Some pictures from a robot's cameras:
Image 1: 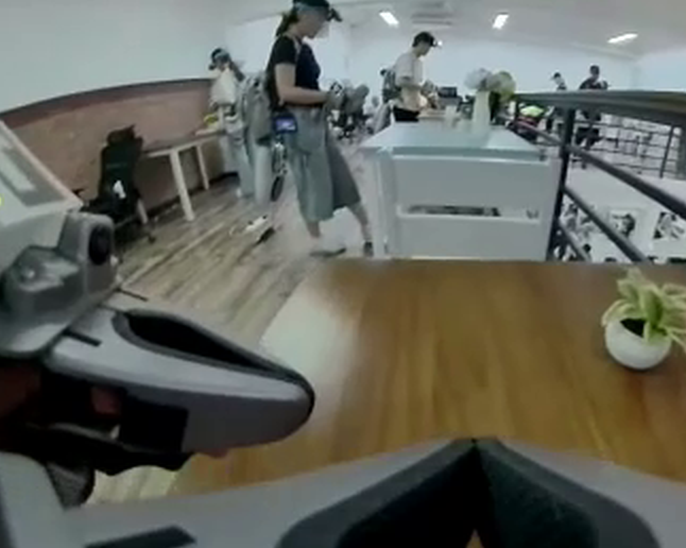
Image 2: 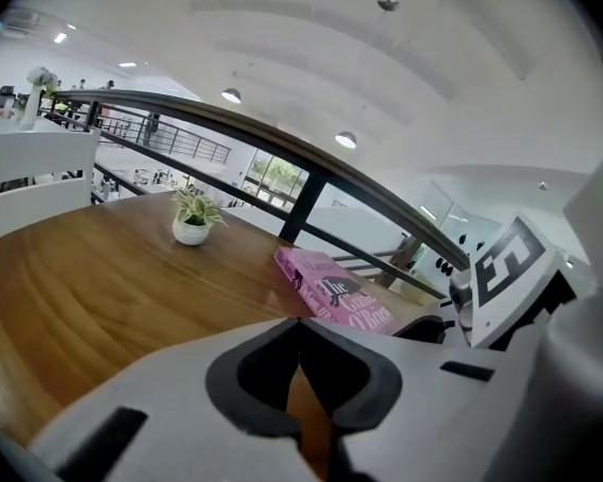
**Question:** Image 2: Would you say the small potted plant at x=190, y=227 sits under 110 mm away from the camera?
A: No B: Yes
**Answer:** A

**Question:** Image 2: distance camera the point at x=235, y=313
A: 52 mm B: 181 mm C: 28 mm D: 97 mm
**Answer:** B

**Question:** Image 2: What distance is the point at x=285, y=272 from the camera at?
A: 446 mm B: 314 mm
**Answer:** B

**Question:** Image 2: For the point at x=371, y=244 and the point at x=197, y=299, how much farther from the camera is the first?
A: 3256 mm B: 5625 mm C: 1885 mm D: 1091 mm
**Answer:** C

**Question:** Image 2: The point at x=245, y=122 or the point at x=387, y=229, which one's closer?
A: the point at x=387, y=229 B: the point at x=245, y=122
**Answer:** B

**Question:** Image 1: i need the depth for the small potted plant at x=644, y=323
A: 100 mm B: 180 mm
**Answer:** B

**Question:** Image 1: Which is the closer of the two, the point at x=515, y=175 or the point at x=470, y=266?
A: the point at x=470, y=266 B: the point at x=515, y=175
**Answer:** A

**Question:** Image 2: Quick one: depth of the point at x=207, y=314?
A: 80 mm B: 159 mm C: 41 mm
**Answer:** B

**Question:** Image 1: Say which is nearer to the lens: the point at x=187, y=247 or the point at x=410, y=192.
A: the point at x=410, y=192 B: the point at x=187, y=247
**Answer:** A

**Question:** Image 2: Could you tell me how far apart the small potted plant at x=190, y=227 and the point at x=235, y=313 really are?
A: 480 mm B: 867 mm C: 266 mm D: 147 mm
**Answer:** D

